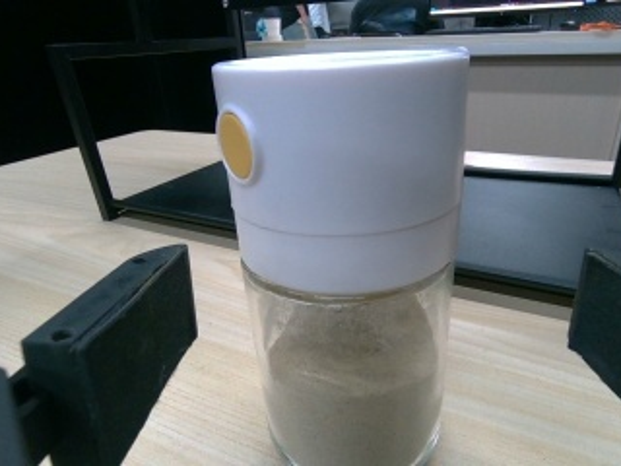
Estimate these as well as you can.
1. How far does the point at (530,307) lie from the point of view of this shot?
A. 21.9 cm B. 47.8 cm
A
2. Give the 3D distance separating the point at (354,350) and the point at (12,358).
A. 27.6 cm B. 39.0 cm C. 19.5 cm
C
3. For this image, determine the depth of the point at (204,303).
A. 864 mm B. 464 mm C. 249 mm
C
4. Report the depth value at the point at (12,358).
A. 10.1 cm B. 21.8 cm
B
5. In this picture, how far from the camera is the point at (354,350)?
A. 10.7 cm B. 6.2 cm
A
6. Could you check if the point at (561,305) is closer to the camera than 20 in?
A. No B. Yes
B
